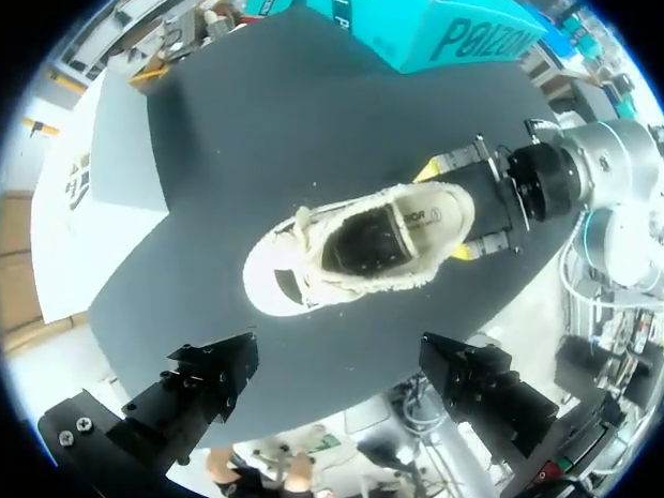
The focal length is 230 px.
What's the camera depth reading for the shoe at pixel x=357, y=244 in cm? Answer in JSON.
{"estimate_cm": 18.7}

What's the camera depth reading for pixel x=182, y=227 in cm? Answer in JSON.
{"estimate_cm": 25.4}

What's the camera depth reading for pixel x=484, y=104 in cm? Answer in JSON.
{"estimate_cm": 25.9}

